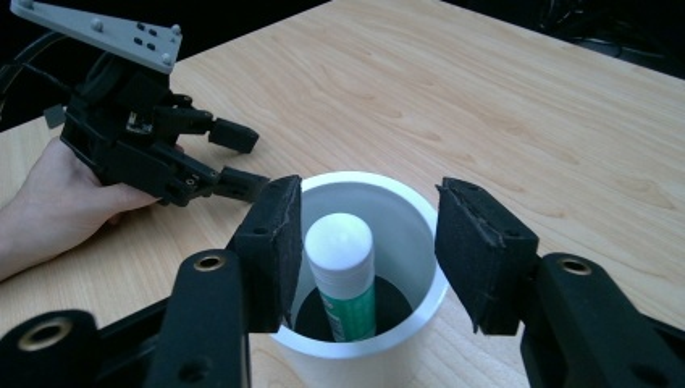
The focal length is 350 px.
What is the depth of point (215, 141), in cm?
31.1
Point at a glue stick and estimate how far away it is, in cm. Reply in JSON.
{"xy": [338, 238], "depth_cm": 13.1}
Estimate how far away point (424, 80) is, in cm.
38.7
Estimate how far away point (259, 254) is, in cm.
7.3
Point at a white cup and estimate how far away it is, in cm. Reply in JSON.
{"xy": [374, 361], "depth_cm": 11.9}
